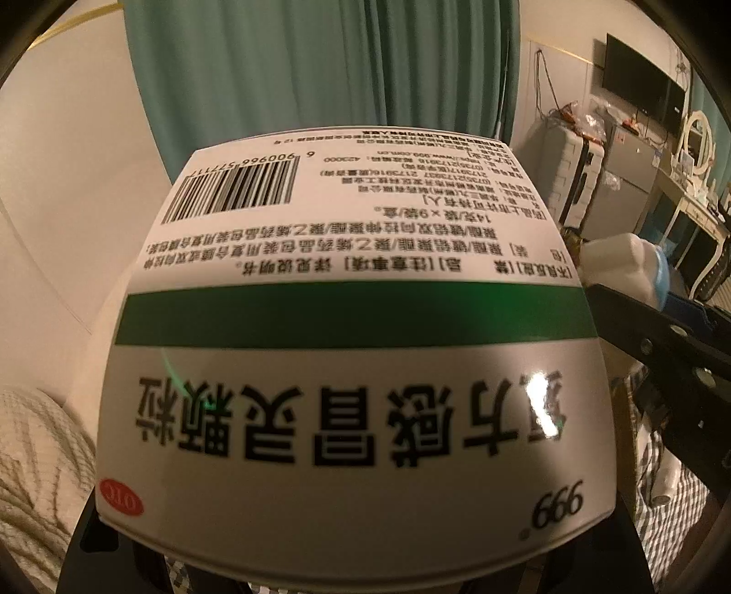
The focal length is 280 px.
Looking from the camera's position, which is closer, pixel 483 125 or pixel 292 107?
pixel 292 107

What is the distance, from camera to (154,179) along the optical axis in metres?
0.385

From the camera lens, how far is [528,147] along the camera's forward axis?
1.280 m

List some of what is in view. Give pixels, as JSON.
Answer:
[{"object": "medicine box", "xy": [347, 347]}]

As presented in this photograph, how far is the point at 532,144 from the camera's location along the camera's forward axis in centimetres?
124.9

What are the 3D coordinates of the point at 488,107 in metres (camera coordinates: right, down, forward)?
(0.822, -1.256, 1.229)

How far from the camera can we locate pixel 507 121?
4.016ft

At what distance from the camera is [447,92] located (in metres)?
1.255

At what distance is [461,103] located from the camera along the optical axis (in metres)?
1.282

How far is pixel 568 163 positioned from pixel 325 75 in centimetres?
124.8

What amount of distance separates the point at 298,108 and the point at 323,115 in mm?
256

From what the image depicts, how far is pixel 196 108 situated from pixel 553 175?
1.591 meters

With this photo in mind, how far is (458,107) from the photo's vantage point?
1.314m

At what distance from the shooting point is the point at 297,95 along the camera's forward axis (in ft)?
2.623

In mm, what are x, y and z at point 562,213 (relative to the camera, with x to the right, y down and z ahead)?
(1158, -557, 1176)

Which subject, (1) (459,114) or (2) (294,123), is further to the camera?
(1) (459,114)

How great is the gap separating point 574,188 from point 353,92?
1301 mm

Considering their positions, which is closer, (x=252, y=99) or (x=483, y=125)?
(x=252, y=99)
